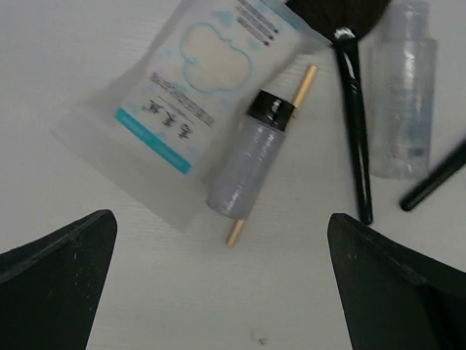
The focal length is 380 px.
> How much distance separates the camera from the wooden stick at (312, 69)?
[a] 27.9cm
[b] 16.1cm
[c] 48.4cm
a
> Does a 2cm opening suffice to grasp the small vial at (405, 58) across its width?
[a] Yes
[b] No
b
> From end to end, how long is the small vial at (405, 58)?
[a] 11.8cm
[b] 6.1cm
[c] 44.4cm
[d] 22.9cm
a
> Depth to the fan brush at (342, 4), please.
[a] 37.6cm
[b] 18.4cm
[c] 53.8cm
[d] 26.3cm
d
